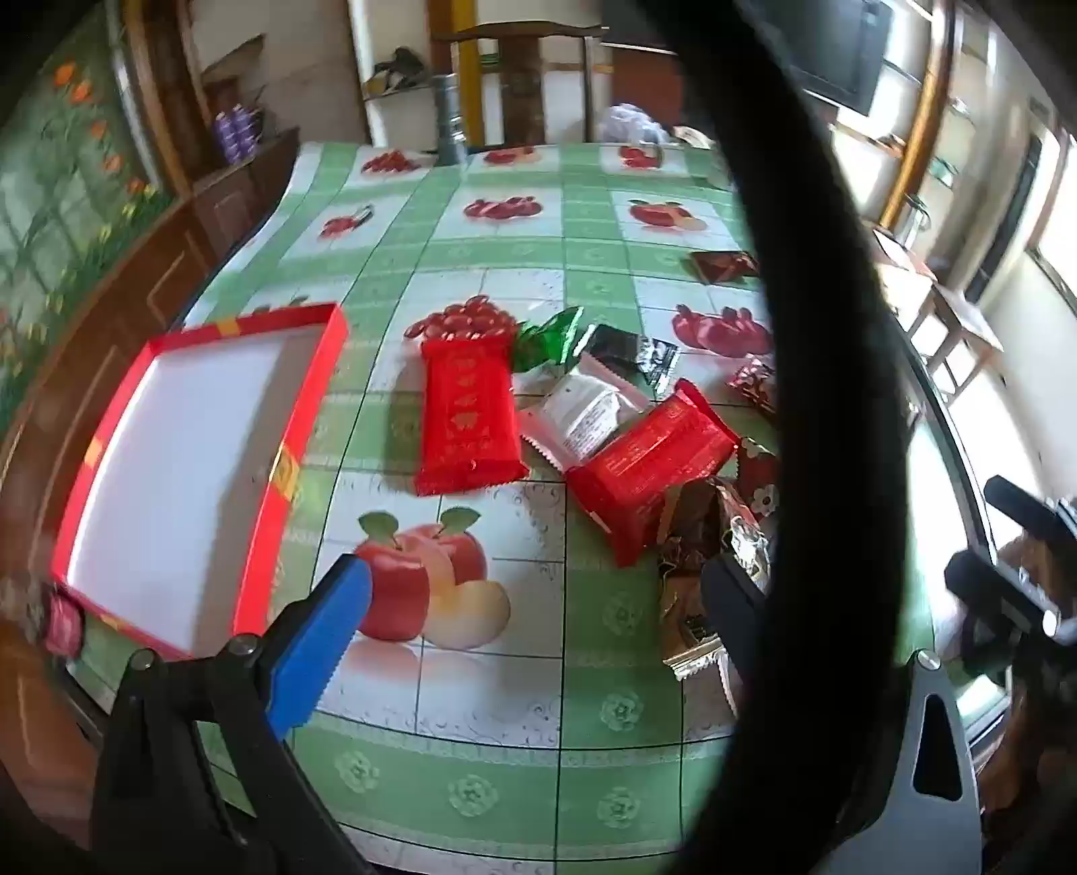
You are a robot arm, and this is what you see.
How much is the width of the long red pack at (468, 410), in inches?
2.2 in, roughly.
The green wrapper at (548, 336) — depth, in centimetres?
Its depth is about 25.3 cm.
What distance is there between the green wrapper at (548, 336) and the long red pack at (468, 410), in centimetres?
Looks like 6.8 cm.
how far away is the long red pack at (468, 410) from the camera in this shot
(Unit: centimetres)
I'd say 23.8 cm.
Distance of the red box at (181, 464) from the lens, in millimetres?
I'd estimate 227 mm.
